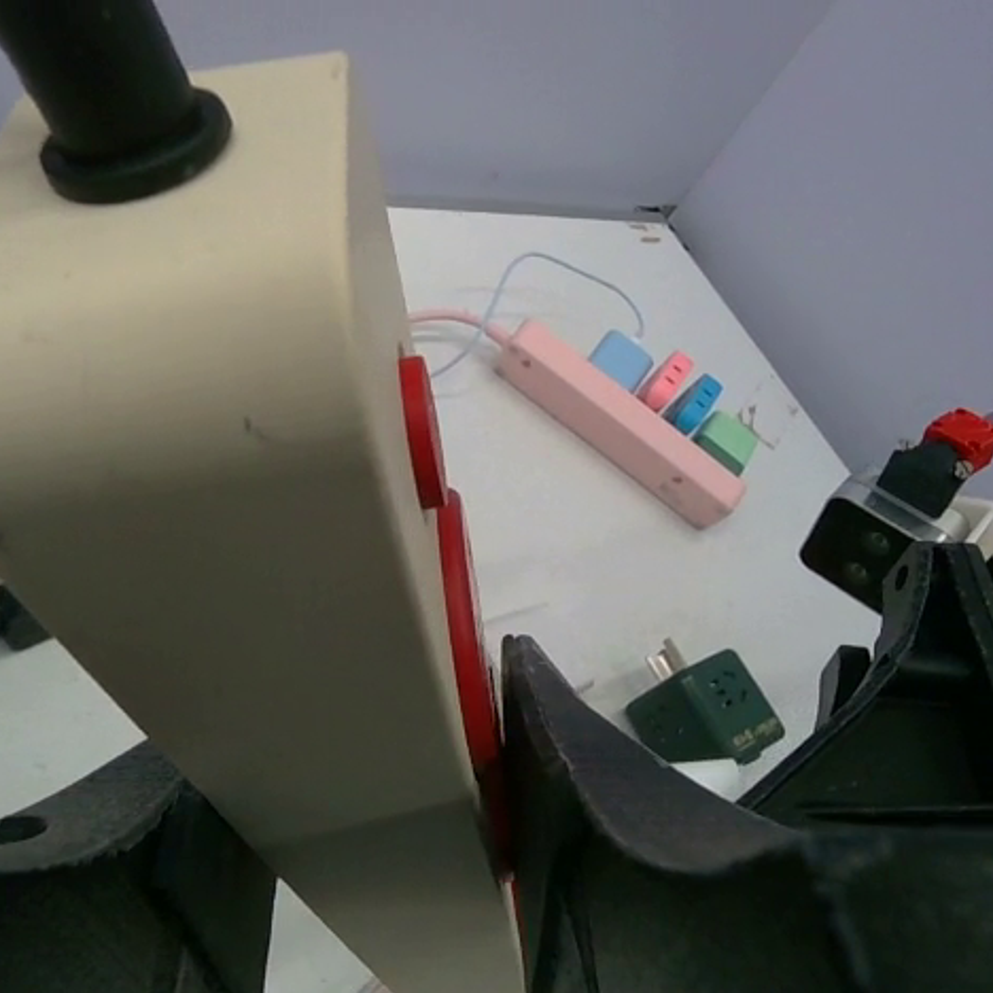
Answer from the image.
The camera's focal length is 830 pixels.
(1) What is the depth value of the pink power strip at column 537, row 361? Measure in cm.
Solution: 58.3 cm.
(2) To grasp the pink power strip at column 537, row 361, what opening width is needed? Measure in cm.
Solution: 4.4 cm.
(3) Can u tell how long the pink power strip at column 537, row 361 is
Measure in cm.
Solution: 19.6 cm.
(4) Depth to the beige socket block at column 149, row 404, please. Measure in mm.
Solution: 49 mm.
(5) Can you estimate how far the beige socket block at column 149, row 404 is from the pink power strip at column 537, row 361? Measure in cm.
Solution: 55.0 cm.
